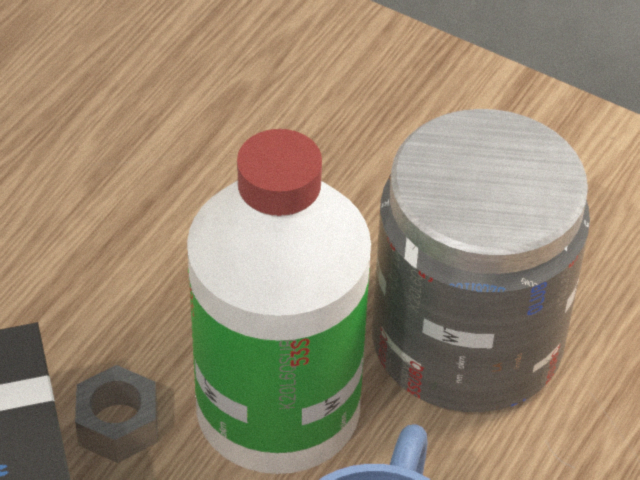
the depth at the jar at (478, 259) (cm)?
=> about 68.0 cm
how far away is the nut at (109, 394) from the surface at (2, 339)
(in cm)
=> about 7.6 cm
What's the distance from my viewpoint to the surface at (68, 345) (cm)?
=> about 77.5 cm
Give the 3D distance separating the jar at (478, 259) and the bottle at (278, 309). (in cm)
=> about 8.0 cm
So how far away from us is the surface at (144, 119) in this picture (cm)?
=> about 86.1 cm
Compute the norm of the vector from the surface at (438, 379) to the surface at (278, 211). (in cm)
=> about 13.2 cm
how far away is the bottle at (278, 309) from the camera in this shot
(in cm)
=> about 65.5 cm
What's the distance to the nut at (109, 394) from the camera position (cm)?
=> about 74.8 cm
